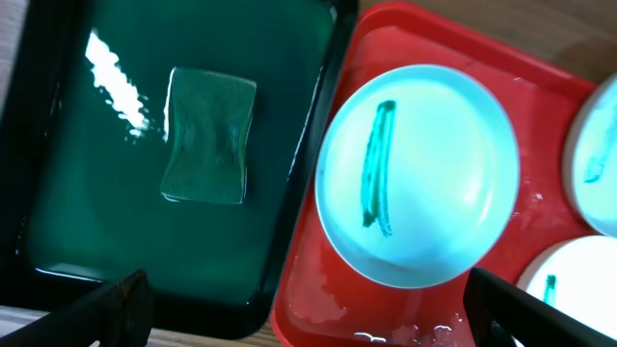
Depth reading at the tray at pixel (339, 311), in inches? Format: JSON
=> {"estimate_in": 10.9}
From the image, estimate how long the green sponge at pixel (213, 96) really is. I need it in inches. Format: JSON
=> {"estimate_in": 3.4}
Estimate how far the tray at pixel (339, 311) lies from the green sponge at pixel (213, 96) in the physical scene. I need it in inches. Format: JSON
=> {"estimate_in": 8.2}
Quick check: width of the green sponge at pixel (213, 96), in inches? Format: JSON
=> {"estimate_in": 1.9}
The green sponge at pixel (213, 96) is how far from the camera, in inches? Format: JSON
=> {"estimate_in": 8.1}
